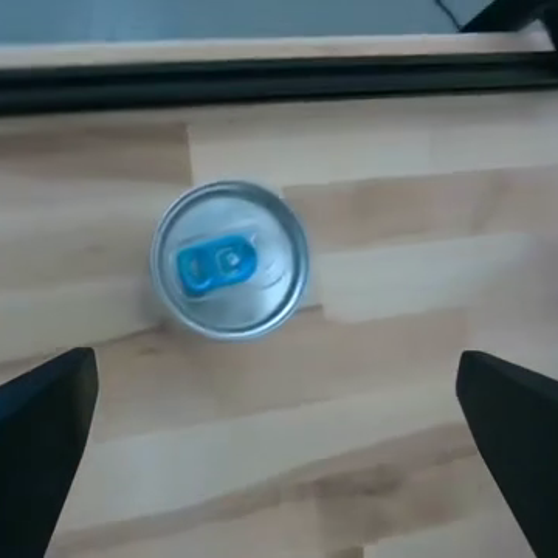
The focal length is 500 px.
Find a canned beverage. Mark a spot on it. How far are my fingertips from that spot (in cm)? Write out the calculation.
Where the fingertips would meet: at (280, 371), depth ≈ 11.0 cm
Canned beverage: at (231, 247), depth ≈ 16.2 cm
Ahead = object depth − fingertip depth = 16.2 − 11.0 = 5.2 cm
Right of the fingertips ≈ -1.1 cm
Down from the fingertips ≈ -3.1 cm
Total distance = √(ahead² + right² + down²) = √(5.2² + (-1.1)² + (-3.1)²) = 6.2 cm
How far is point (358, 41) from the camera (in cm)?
33.9
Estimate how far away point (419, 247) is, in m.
0.328
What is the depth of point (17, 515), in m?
0.075
